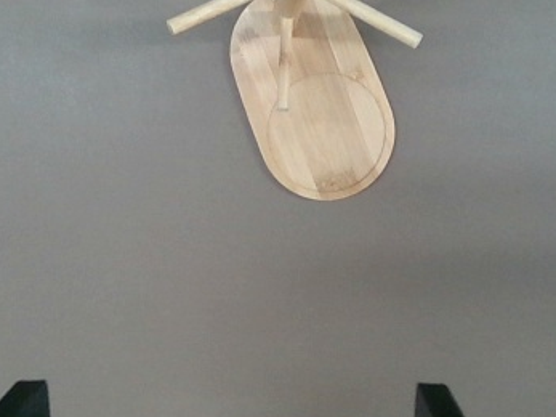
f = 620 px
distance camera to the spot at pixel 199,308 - 26.0 inches
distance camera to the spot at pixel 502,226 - 26.0 inches
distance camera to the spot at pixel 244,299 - 26.0 inches
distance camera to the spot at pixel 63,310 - 25.8 inches
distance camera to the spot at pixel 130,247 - 25.5 inches
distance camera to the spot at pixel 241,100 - 24.7 inches
